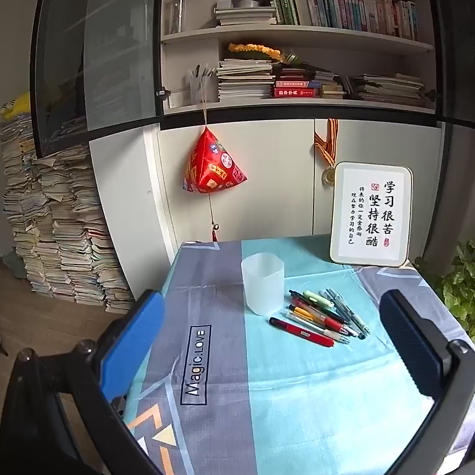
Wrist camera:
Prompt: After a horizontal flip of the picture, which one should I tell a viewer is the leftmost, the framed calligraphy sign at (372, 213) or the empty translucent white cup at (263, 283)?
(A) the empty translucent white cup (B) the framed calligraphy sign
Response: B

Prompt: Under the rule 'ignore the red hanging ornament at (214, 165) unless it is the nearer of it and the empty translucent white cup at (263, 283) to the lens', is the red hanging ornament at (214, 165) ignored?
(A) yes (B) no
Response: A

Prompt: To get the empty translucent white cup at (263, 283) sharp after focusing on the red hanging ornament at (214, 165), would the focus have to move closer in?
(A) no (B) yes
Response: B

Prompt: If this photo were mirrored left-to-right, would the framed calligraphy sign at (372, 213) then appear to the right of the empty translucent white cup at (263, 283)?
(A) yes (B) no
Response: B

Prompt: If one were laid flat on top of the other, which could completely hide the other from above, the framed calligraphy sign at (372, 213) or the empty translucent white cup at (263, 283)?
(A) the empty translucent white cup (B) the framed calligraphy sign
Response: B

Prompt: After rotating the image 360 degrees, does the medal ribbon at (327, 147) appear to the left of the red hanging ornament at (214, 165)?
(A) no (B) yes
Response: A

